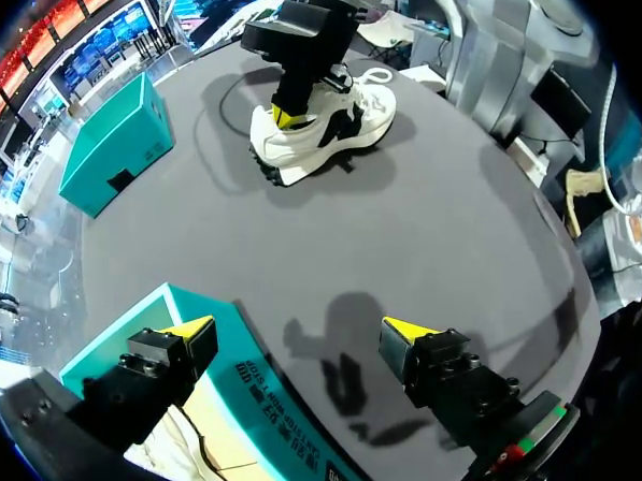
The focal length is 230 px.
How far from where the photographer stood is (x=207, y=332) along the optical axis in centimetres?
9.2

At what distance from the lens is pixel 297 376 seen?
0.805ft

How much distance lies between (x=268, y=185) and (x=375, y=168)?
17.6 centimetres

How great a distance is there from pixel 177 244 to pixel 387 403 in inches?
15.34

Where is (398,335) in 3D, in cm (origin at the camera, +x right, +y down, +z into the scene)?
(3.5, 4.2, 9.1)

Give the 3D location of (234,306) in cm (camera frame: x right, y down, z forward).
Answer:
(-11.3, 8.8, 27.8)

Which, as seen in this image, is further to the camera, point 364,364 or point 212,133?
point 212,133

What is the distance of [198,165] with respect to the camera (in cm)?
38.1

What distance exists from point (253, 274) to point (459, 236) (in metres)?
0.306

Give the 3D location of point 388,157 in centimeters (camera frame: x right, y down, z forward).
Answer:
(11.6, -14.1, 35.7)

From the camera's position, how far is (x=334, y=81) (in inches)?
7.94

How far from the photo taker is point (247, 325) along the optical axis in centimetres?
27.2

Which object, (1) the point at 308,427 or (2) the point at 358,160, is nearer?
(1) the point at 308,427

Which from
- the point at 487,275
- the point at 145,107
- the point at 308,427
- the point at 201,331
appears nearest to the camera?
the point at 201,331

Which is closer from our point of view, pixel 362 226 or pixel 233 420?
pixel 233 420

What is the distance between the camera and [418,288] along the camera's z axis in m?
0.277

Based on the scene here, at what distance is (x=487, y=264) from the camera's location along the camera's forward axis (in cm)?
27.9

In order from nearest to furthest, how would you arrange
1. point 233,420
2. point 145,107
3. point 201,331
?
point 201,331, point 233,420, point 145,107

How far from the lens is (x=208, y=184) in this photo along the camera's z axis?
36.1cm

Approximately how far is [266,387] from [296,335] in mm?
82

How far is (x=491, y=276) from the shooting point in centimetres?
27.2

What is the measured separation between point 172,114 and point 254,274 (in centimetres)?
55.9

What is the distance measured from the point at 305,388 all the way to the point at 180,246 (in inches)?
11.23
